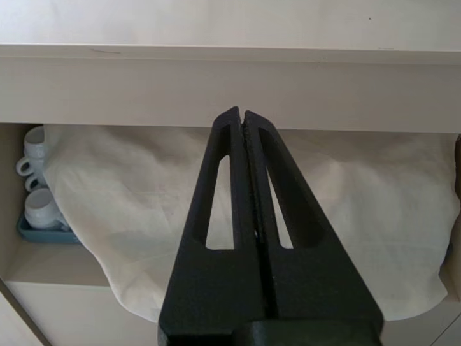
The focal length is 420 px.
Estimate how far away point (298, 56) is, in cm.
37.7
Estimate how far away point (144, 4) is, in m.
0.441
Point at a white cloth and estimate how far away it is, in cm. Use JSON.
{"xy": [121, 170], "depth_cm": 70.7}
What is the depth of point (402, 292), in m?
0.699
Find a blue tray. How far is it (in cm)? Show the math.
Position in the image: (62, 237)
Endpoints: (17, 224), (72, 243)
Apparent span = √((72 - 17)² + (243 - 224)²) = 58 px
Physical span ≈ 10.8 cm
Distance from the camera = focal length · physical span / apparent span = 420 · 10.8 / 58 = 78.2 cm
